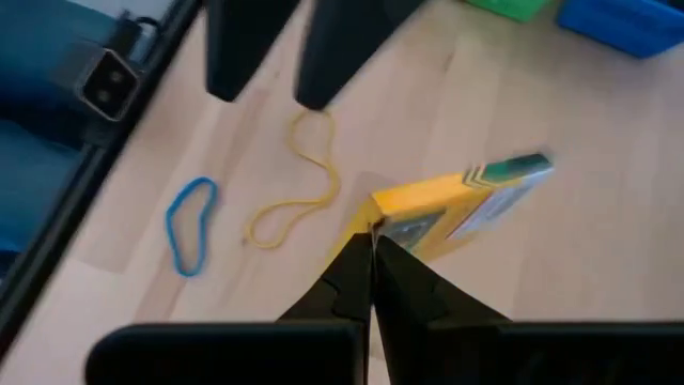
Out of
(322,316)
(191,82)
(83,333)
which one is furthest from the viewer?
(191,82)

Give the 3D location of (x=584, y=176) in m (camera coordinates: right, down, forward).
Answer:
(0.202, -0.011, 0.286)

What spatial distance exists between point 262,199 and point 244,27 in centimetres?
16.4

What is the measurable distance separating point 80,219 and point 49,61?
0.435 m

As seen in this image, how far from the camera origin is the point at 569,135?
296 mm

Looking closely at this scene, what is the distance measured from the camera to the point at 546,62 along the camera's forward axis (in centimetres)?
31.6

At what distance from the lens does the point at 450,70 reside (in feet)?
1.021

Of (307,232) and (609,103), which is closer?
(307,232)

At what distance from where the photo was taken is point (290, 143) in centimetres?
28.7

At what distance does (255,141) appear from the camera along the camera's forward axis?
288mm

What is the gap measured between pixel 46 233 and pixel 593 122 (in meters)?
0.453

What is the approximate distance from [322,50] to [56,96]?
664 millimetres

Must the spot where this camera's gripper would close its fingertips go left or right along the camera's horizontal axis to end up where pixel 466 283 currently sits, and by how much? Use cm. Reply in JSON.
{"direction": "right", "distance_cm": 8.4}

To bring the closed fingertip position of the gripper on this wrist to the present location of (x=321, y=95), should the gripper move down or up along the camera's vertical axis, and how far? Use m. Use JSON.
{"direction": "up", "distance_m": 0.045}

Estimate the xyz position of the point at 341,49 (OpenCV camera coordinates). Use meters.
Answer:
(0.000, -0.039, 0.097)

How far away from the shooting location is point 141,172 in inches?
10.95

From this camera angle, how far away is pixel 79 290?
252mm

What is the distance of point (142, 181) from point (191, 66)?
0.360ft

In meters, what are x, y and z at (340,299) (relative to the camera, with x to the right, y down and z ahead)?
(0.000, 0.021, 0.065)

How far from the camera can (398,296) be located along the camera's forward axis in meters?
0.073

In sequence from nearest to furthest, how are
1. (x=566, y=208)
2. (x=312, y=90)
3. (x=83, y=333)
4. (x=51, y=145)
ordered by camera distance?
(x=312, y=90) → (x=83, y=333) → (x=566, y=208) → (x=51, y=145)

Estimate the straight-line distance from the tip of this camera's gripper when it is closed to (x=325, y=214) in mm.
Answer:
164

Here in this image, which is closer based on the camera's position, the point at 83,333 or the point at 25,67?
the point at 83,333

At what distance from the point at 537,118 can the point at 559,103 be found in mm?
27

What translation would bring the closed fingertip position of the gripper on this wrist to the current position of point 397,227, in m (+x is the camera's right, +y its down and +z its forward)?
(0.008, -0.006, 0.008)

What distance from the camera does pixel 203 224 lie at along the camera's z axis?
0.267m

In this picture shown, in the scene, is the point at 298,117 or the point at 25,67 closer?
the point at 298,117
